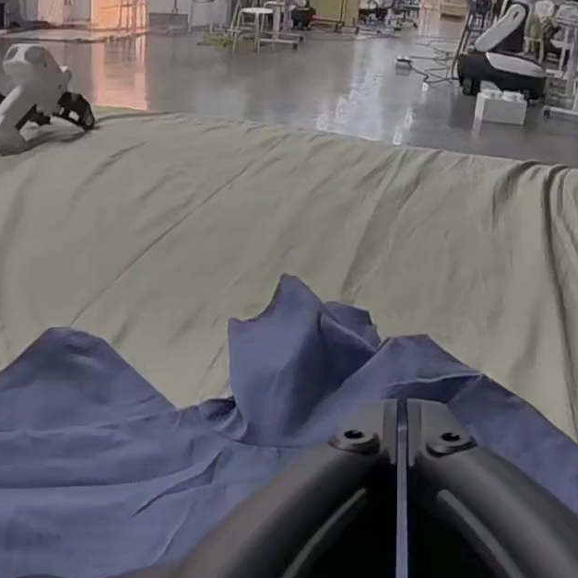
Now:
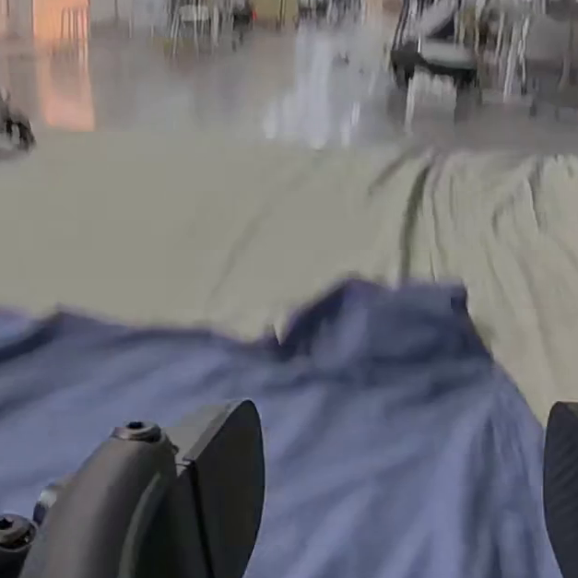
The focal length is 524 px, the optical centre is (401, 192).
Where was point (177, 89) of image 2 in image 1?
[235, 87]
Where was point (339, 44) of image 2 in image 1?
[398, 50]
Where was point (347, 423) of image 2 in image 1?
hidden
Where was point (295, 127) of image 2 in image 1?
[358, 132]
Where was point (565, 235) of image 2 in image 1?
out of view
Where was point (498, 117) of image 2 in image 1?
[565, 133]
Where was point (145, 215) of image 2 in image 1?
[232, 219]
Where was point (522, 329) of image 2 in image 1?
out of view
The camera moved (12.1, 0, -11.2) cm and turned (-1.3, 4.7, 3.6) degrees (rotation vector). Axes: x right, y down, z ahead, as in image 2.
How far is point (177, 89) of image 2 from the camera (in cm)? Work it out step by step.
In image 1: (235, 87)
Lens distortion: too large to triangulate
Depth: about 384.1 cm
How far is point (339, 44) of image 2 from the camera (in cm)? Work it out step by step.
In image 1: (398, 50)
Lens distortion: small
Corrected for the turn = (398, 50) rotated by (1.3, -4.7, -3.6) degrees = (345, 38)
Disparity in x = 345 - 339 = 6 px, too small to triangulate
Depth: about 581.9 cm
